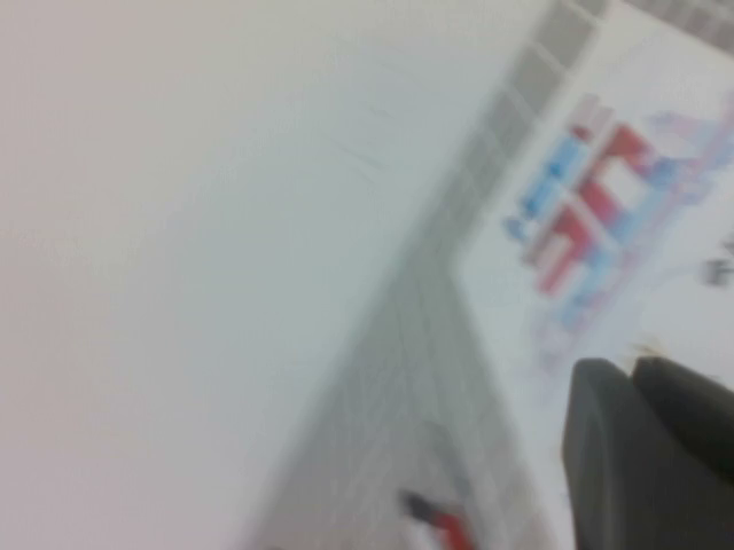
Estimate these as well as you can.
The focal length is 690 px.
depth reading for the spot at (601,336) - 33.4 centimetres.
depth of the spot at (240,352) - 91.3 centimetres.
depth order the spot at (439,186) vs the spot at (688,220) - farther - The spot at (439,186).
